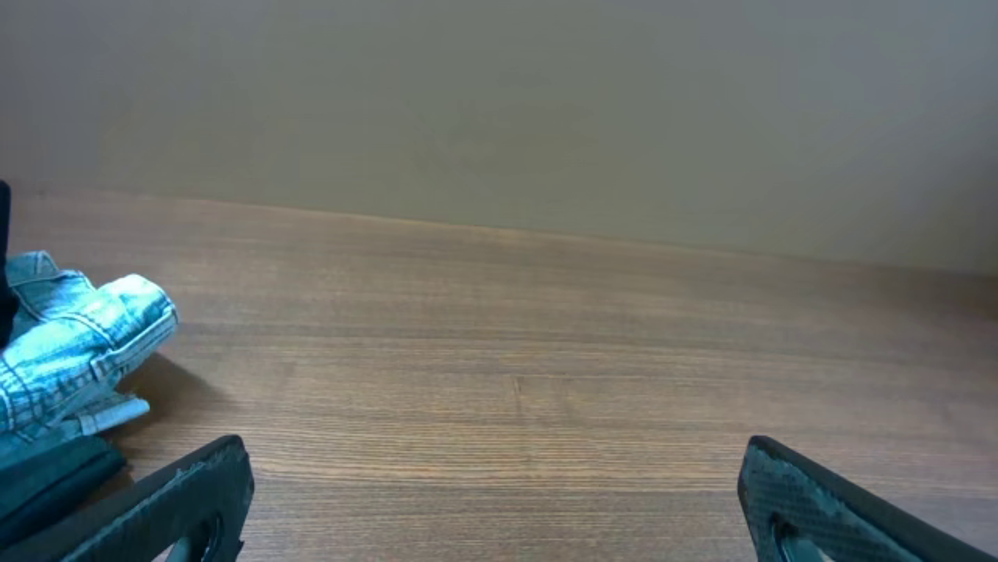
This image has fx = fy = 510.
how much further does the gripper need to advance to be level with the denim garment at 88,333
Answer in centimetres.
14.9 centimetres
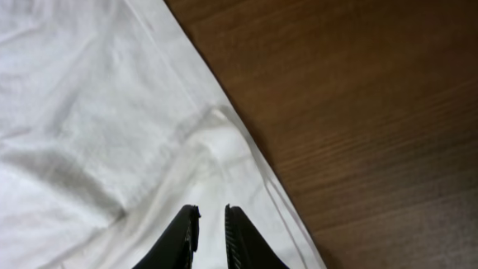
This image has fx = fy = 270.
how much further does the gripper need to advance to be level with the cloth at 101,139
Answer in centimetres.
11.5 centimetres
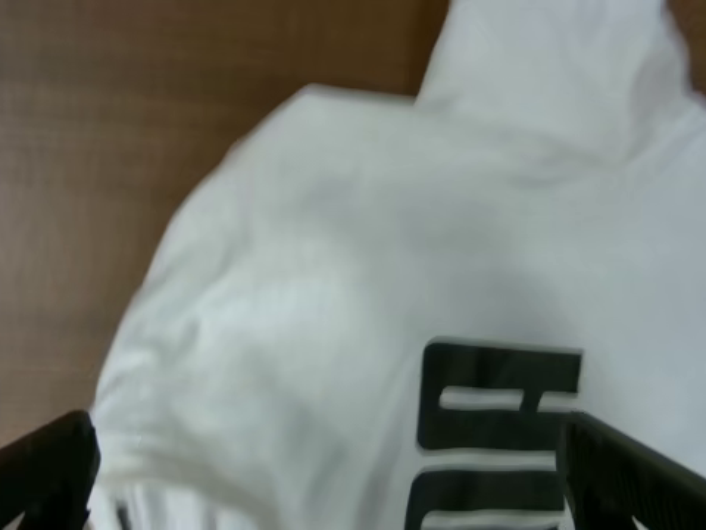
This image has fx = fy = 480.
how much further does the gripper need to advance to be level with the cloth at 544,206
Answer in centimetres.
14.7 centimetres
